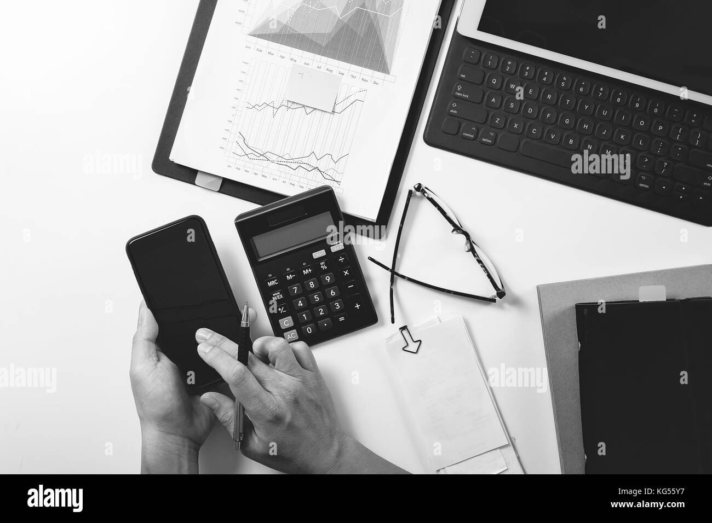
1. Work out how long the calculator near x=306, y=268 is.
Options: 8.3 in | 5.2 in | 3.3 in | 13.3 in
5.2 in
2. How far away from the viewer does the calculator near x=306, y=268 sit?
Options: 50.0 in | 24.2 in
24.2 in
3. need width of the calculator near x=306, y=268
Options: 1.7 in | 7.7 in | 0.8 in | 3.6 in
3.6 in
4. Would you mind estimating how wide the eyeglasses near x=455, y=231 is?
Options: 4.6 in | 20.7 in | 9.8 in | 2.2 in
4.6 in
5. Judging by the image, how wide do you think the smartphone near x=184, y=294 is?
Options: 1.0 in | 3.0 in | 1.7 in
3.0 in
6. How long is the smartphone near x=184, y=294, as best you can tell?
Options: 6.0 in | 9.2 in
6.0 in
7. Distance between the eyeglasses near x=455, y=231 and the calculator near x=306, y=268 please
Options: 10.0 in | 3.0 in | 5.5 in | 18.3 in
5.5 in
